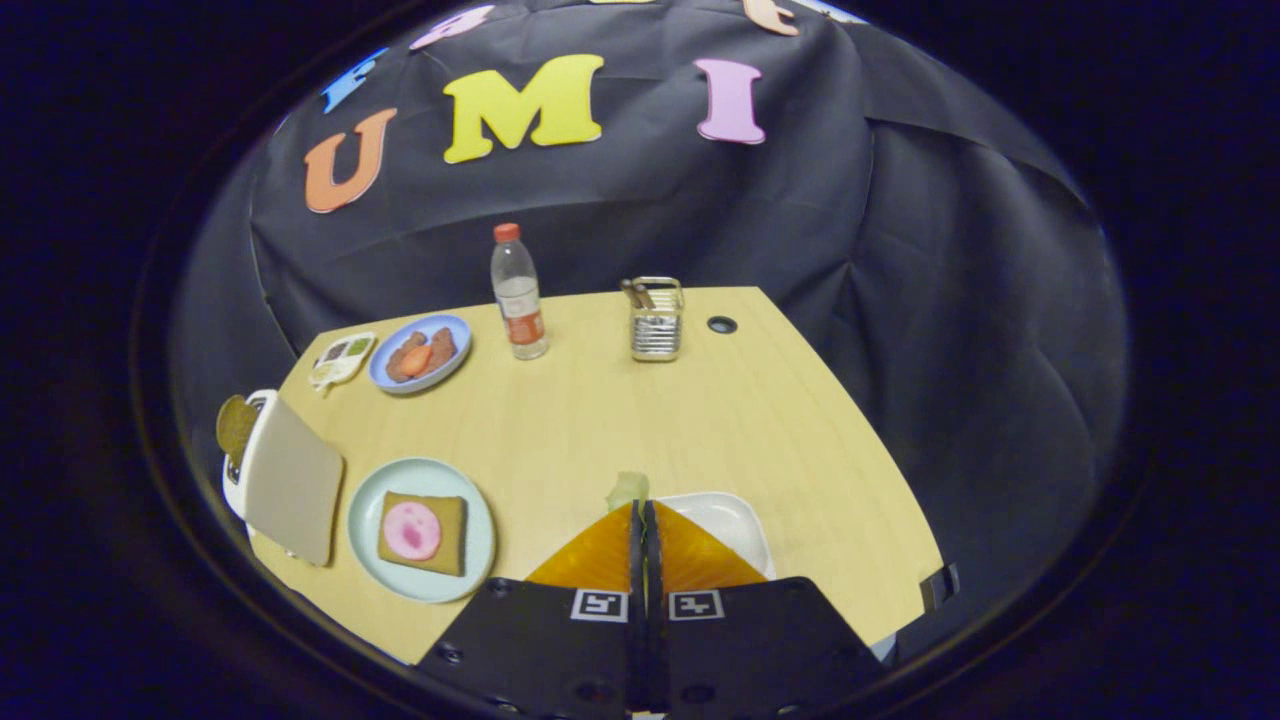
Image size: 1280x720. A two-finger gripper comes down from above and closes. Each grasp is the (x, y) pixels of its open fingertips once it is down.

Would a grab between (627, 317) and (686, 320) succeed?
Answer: Yes

